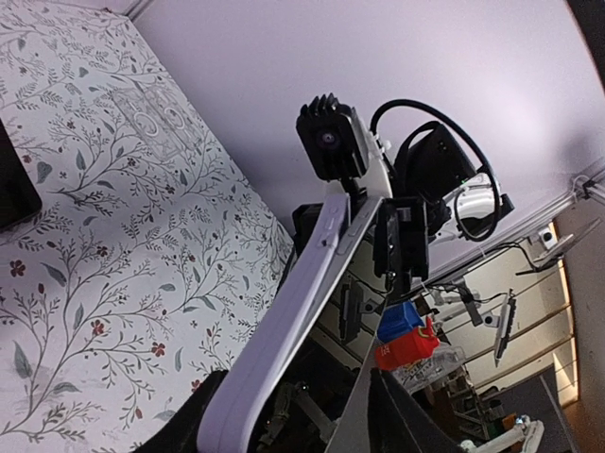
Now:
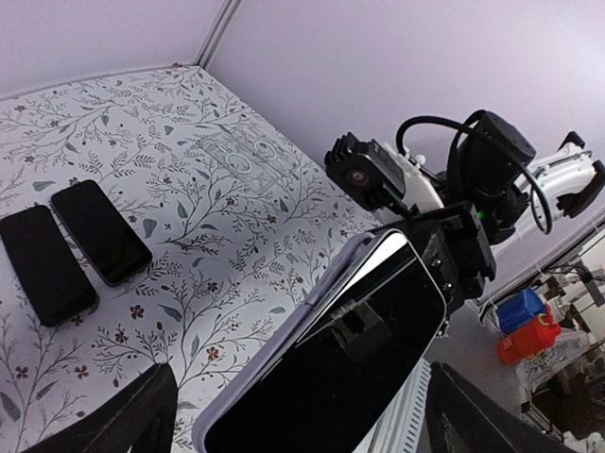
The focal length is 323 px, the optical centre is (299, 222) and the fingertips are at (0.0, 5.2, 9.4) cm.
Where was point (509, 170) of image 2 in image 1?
[454, 182]
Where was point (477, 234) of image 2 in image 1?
[425, 230]
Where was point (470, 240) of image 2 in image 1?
[418, 234]
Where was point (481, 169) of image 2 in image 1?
[428, 174]
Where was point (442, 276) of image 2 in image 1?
[390, 263]
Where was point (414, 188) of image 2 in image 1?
[371, 171]
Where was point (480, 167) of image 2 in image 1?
[428, 172]
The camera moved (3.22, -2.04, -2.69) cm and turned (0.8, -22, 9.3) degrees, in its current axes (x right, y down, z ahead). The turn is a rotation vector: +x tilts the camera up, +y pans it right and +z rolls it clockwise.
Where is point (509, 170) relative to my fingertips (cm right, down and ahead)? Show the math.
Same point in image 1: (454, 182)
Lens distortion: too large to triangulate
Depth by eye ≈ 22.2 cm
Right of the camera ≈ 17.0 cm
Down from the camera ≈ -4.2 cm
From the fingertips = (right, down, depth) − fingertips = (17.0, -4.2, 22.2) − (0.0, 5.2, 9.4) = (17.0, -9.4, 12.8) cm
Between the fingers? no
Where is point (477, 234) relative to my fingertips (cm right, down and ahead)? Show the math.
Same point in image 1: (425, 230)
Lens distortion: too large to triangulate
Depth by eye ≈ 19.6 cm
Right of the camera ≈ 12.1 cm
Down from the camera ≈ 0.8 cm
From the fingertips = (right, down, depth) − fingertips = (12.1, 0.8, 19.6) − (0.0, 5.2, 9.4) = (12.1, -4.4, 10.2) cm
Between the fingers? no
